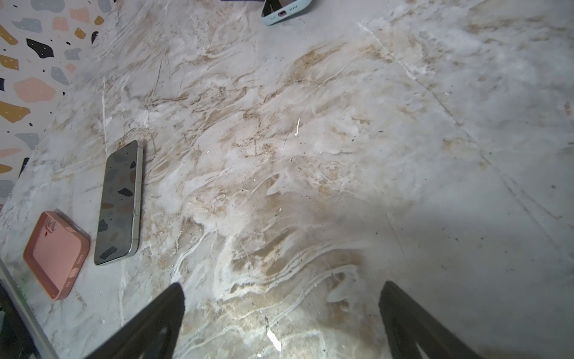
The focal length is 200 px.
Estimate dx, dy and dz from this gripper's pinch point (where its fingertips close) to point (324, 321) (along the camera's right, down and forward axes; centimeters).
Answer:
(3.0, 4.4, 4.8)

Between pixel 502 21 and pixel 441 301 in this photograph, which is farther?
pixel 502 21

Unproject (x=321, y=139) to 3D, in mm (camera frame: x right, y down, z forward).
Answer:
(35, -33, 183)

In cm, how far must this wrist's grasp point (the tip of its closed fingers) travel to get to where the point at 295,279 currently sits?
6.8

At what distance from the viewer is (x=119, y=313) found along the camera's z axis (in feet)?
0.714

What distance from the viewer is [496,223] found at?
0.122 metres

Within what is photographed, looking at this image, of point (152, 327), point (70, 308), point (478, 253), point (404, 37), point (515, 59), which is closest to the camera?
point (152, 327)

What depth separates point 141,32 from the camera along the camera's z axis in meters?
0.406

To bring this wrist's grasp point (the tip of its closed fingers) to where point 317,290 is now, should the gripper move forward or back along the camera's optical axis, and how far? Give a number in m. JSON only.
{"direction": "forward", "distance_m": 0.055}

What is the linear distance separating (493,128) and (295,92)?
6.22 inches

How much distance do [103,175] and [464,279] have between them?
1.421 feet

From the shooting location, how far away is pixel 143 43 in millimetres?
383

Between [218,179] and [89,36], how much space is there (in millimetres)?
653

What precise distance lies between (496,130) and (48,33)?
0.838 m

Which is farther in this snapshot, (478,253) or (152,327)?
(478,253)

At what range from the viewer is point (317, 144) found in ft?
0.601

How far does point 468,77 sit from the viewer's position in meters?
0.151

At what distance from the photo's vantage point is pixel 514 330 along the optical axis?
10.7 cm

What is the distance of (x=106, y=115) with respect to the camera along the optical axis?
36.0 centimetres

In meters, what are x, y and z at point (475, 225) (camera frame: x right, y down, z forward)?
(0.120, 0.028, 0.126)

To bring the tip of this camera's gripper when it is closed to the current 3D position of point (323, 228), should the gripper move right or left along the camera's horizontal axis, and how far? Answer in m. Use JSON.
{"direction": "right", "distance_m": 0.033}

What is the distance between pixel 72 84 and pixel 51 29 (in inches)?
5.64

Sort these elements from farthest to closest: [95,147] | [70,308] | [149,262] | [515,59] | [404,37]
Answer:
[95,147] > [70,308] > [149,262] > [404,37] > [515,59]

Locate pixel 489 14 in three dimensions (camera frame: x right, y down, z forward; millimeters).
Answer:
(162, -120, 158)

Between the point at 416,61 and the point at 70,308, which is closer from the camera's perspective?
the point at 416,61

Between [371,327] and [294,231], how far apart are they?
79 millimetres

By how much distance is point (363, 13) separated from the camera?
205 millimetres
